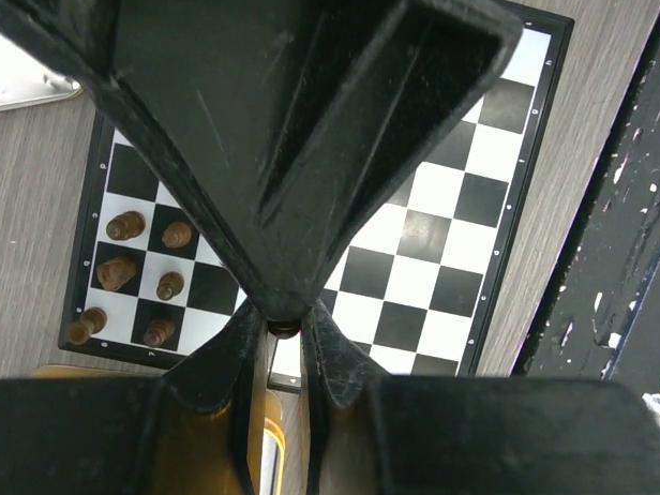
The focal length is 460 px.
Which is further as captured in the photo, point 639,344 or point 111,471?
point 639,344

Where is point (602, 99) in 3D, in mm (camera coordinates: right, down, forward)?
(188, -103, 337)

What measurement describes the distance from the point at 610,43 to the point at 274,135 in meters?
0.34

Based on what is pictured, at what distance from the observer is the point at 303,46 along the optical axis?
73mm

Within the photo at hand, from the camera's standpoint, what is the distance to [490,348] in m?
0.35

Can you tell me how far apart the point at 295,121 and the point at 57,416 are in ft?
0.20

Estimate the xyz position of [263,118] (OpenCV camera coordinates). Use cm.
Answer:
(-1.2, -2.2, 7.8)

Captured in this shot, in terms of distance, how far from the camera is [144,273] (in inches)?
11.51

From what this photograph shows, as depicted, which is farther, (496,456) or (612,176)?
(612,176)

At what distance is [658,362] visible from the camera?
0.37 m

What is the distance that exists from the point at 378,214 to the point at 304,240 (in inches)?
8.37

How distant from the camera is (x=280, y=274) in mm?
103

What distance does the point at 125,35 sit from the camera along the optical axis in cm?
6.0

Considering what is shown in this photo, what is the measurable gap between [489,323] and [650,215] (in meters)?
0.14

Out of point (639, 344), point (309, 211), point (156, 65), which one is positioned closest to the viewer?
point (156, 65)

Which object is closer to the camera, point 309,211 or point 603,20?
point 309,211

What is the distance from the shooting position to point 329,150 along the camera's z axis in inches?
3.36

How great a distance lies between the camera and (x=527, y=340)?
0.36 metres

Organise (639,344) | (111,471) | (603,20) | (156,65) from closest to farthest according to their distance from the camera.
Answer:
(111,471) → (156,65) → (603,20) → (639,344)

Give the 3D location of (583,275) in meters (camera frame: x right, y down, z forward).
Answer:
(0.183, 0.021, 0.353)

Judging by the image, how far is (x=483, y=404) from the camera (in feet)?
0.11

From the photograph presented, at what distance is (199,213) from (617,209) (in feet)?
1.15

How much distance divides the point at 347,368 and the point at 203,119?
5.1cm
